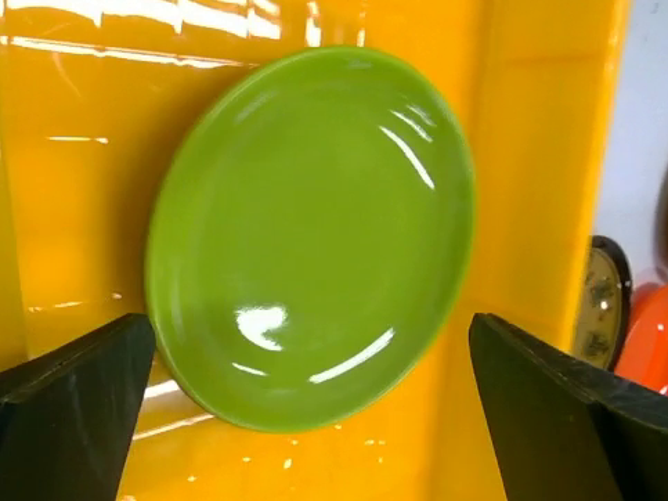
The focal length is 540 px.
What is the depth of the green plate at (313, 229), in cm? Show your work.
Actual size ≈ 14.6 cm
Edge pixels: (221, 415), (398, 60)
Apparent size = √((398 - 221)² + (415 - 60)²) = 397 px
Distance from the camera = focal length · actual size / apparent size = 540 · 14.6 / 397 = 19.9 cm
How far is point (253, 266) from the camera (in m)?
0.202
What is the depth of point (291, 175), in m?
0.201
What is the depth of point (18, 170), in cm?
15.6
